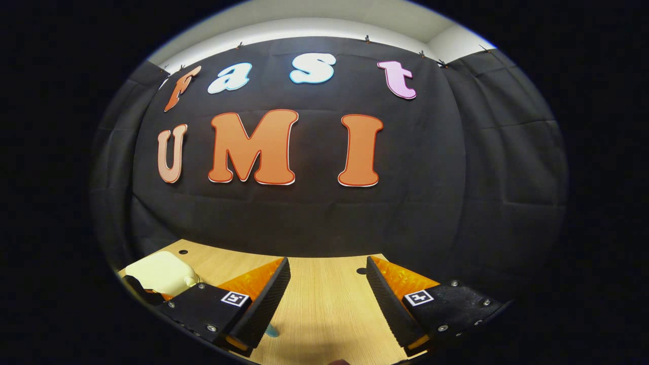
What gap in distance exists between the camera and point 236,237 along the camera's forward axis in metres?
0.621

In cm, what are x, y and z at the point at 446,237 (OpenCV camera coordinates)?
(64.6, 30.8, 66.2)

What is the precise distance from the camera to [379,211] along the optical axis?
641 mm

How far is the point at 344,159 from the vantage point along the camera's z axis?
1.903 ft

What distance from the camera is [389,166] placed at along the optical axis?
603 millimetres

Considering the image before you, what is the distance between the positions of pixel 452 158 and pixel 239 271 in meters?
1.106

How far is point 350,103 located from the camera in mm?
550

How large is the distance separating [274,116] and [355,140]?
321 mm

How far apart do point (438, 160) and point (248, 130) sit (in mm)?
816

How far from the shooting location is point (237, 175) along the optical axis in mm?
554

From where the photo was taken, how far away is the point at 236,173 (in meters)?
0.552

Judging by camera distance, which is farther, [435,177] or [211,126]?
[435,177]

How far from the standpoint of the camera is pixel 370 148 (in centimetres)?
58.1

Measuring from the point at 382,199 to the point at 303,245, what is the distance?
40.0 cm

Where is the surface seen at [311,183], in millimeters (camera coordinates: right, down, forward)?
(-56, -14, 587)

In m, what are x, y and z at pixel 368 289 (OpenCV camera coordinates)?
(0.149, 0.412, 0.458)

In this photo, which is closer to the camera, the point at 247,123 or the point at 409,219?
the point at 247,123

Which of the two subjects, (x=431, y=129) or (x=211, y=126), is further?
(x=431, y=129)

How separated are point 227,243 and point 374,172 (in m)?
0.749

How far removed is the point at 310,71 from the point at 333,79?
0.382 ft

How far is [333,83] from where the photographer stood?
535 mm
